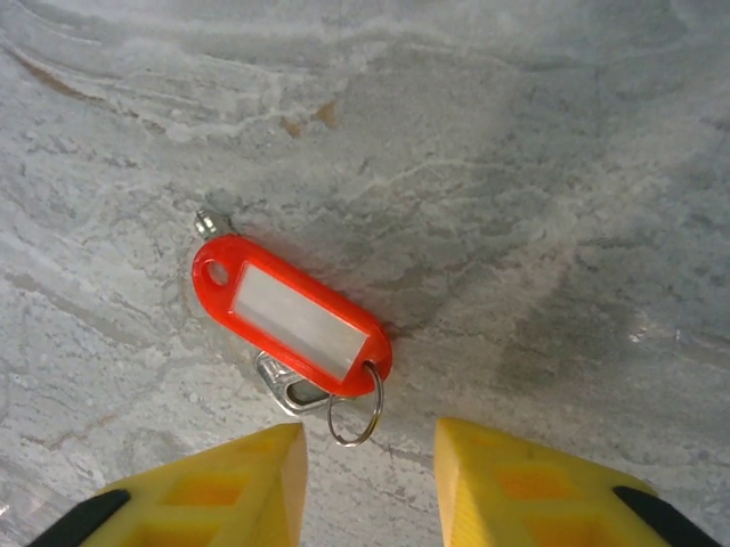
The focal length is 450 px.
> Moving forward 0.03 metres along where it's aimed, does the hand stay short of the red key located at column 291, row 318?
No.
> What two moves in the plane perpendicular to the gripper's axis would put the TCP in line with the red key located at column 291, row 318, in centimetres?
Left by 2 centimetres, then up by 2 centimetres.
